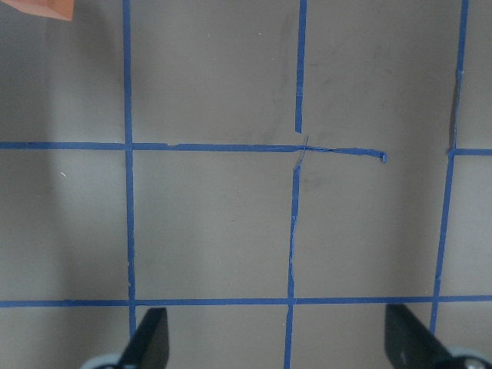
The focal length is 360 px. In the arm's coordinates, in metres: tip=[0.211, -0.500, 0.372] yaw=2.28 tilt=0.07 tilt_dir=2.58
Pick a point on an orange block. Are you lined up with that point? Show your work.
Orange block: at (57, 11)
Going straight down, the gripper lands at: (240, 204)
Error right in the image ~ -0.215 m
Error up in the image ~ 0.248 m
Image right, in the arm's axes = (cos(yaw), sin(yaw)) = (cos(2.28), sin(2.28)) = (-0.651, 0.759)
Image up, in the arm's axes = (-sin(yaw), cos(yaw)) = (-0.759, -0.651)
Move = error right * image right + error up * image up = -0.215 * (-0.651, 0.759) + 0.248 * (-0.759, -0.651) = (-0.048, -0.325) m
Goal = tip + move = (0.211, -0.500) + (-0.048, -0.325) = (0.163, -0.825) m
Length of the move = sqrt((-0.048)**2 + (-0.325)**2) = 0.329 m
Lined up (within 0.02 m)? 0.329 >= 0.02, so no
